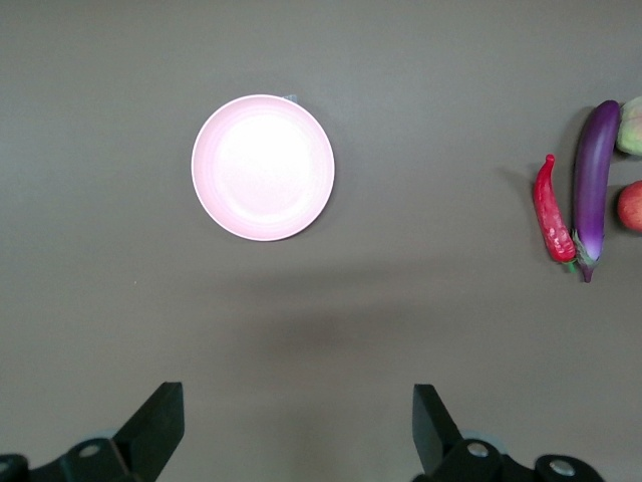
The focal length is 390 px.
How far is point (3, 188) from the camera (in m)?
0.568
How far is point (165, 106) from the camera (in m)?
0.545
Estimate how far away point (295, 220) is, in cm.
55.2
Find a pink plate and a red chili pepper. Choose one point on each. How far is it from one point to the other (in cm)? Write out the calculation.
Pink plate: at (262, 156), depth ≈ 54.8 cm
Red chili pepper: at (560, 245), depth ≈ 54.5 cm
Difference across the image ≈ 43.9 cm
Depth difference = 54.8 - 54.5 = 0.3 cm
Straight-line distance = √(difference across the image² + depth difference²) = √(43.9² + 0.3²) = 43.9 cm
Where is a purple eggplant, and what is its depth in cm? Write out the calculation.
Position in the image: (596, 146)
Edges: (580, 267), (602, 104)
Size in pixels = √((602 - 580)² + (267 - 104)²) = 164 px
Actual size ≈ 22.3 cm
Distance from the camera = focal length × actual size / size in pixels = 390 × 22.3 / 164 = 53.0 cm
